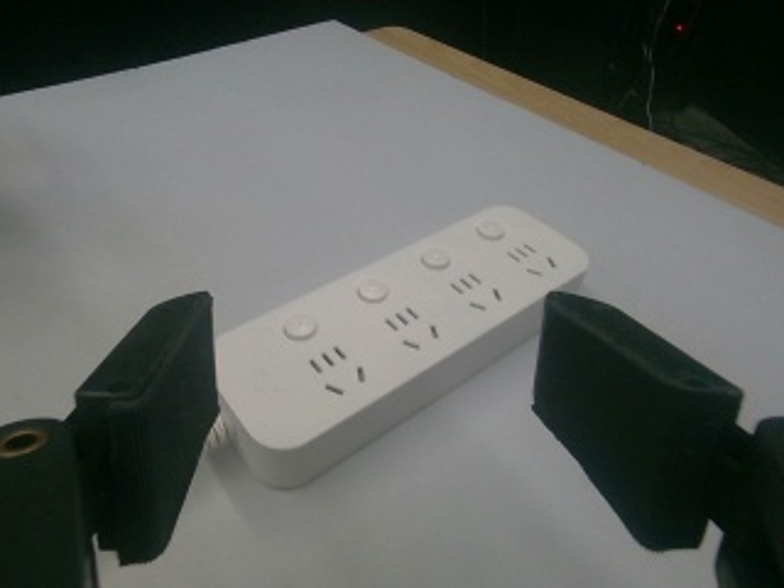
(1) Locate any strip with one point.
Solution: <412, 331>
